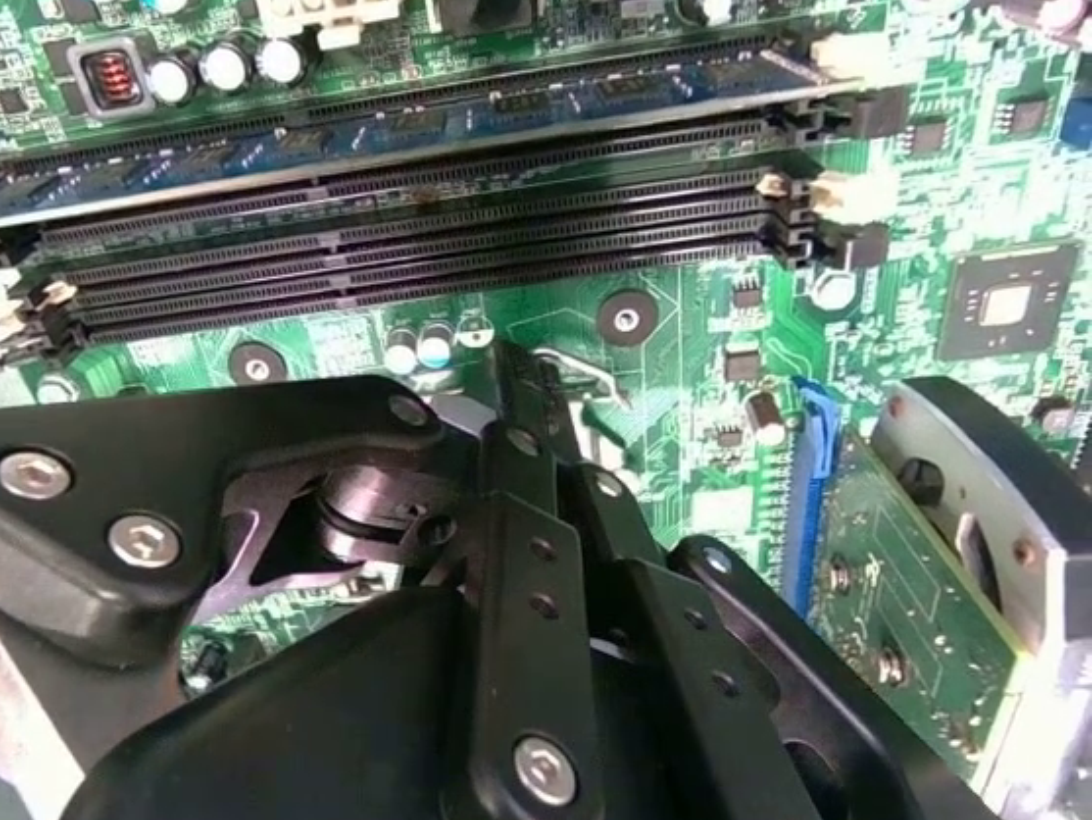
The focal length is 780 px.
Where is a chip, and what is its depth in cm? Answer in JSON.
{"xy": [1006, 295], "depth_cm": 14.6}
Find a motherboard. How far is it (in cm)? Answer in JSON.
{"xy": [745, 195], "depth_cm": 13.2}
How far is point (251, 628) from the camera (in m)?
0.20
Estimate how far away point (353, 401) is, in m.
0.11
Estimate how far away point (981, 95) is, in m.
0.13
